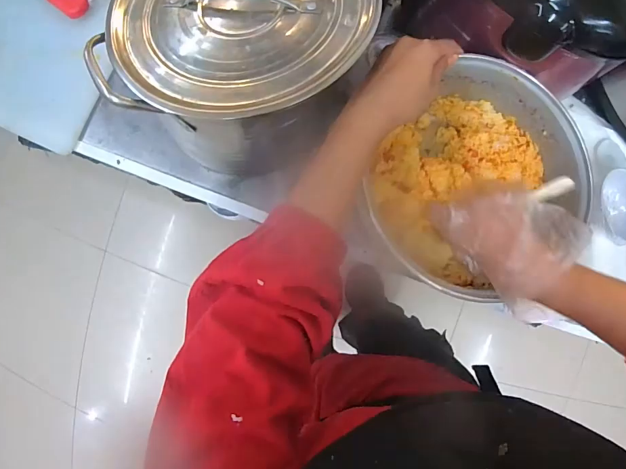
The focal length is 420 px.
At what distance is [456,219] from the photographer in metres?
0.347

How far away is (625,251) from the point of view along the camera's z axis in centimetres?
47.4

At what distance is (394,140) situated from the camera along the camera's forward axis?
1.445ft

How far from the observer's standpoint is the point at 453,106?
448 millimetres

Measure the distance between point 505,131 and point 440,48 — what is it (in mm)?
157

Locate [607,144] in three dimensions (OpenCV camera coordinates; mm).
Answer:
(420, -138, 487)

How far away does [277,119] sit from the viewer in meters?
0.422

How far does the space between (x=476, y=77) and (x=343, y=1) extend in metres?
0.166

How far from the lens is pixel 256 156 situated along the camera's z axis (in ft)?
1.484

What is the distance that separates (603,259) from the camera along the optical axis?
18.67 inches

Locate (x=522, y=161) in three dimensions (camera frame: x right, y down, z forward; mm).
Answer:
(232, -84, 422)

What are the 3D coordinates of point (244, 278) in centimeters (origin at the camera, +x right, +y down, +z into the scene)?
(-4.5, 2.8, 27.0)

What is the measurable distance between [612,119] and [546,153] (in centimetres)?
20.7

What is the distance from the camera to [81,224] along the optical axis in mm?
1239

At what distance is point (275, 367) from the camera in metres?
0.269
